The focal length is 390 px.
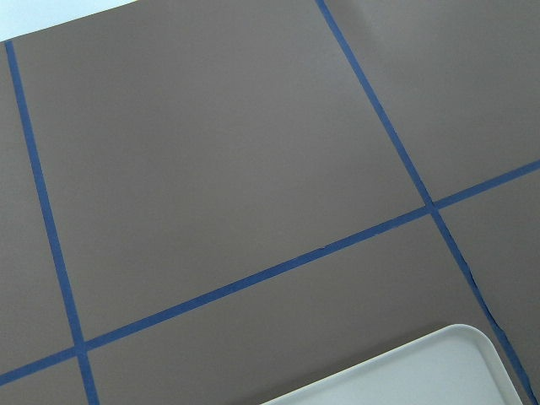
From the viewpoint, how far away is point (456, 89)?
1.608ft

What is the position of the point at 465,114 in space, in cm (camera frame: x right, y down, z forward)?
(23.9, -11.1, 48.0)

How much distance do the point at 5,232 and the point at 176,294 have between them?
20.3 cm

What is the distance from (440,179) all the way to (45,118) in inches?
18.62

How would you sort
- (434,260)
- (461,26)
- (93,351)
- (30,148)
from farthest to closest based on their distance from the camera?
(461,26), (30,148), (434,260), (93,351)

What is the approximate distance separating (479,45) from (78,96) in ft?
1.691

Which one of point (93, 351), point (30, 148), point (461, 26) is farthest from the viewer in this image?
point (461, 26)

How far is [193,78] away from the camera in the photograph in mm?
490

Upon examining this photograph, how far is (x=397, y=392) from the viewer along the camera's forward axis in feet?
1.265

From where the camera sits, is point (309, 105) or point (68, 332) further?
point (309, 105)

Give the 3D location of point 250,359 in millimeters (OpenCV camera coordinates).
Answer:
(-20, 156, 394)

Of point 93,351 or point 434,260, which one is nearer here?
point 93,351

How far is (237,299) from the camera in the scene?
411mm

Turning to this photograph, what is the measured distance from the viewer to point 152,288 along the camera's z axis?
0.413 metres

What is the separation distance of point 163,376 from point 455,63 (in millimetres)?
504

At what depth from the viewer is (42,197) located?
1.447ft

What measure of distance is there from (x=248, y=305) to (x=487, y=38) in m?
0.459

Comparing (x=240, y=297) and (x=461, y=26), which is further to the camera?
(x=461, y=26)

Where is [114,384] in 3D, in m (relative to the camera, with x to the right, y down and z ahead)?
(-0.154, 0.177, 0.385)

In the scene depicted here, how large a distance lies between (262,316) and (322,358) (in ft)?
0.238

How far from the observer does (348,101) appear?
48.3 cm

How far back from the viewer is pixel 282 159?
1.507ft

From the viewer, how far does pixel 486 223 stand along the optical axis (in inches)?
17.30
